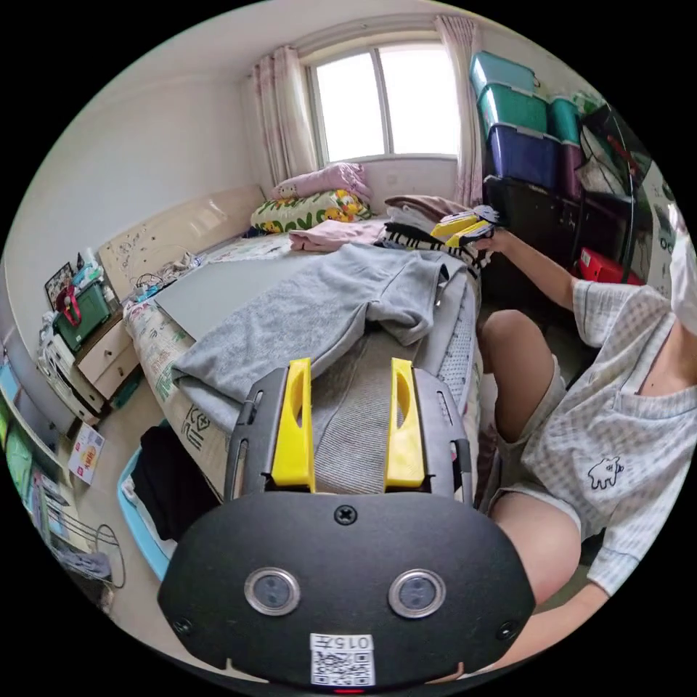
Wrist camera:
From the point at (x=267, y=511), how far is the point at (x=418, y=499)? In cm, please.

4.6 centimetres

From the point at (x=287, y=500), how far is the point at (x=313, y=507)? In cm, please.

0.8 centimetres

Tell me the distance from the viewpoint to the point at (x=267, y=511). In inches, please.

1.9 inches

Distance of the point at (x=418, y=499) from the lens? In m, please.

0.051 metres

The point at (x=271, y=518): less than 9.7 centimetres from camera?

yep

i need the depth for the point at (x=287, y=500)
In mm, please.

51 millimetres

